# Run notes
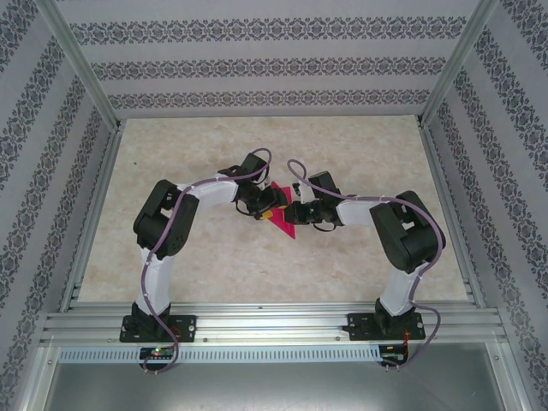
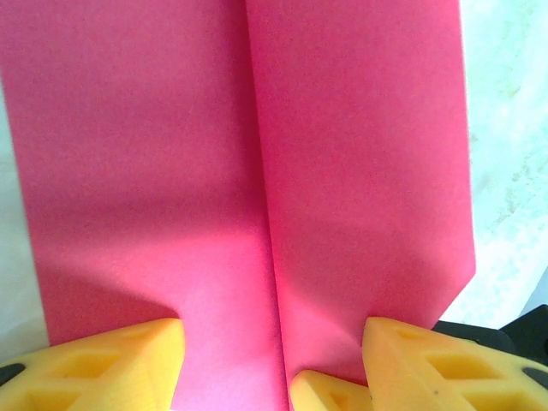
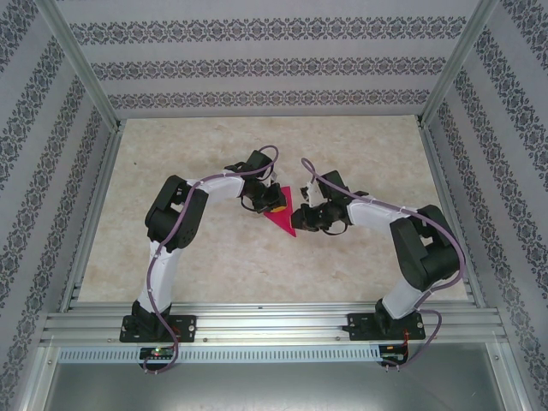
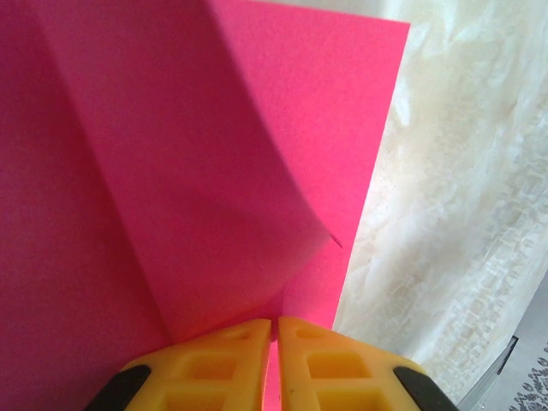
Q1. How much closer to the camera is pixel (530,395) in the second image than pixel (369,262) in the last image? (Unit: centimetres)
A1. 6.1 cm

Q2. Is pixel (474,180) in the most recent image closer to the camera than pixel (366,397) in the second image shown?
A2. nope

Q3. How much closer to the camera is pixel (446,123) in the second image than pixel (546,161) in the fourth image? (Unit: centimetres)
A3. 13.7 cm

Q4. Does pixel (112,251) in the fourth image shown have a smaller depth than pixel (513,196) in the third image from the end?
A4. yep

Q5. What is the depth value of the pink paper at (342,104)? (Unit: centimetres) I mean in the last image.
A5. about 7.5 cm

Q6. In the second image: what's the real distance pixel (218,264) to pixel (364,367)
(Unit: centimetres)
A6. about 4.9 cm

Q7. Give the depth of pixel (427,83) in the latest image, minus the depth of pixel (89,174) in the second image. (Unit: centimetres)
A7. 3.3 cm

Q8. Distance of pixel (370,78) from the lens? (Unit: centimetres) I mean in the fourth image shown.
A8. about 7.8 cm

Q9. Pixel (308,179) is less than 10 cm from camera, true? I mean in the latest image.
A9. yep

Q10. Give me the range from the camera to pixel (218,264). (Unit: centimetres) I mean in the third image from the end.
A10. about 8.7 cm

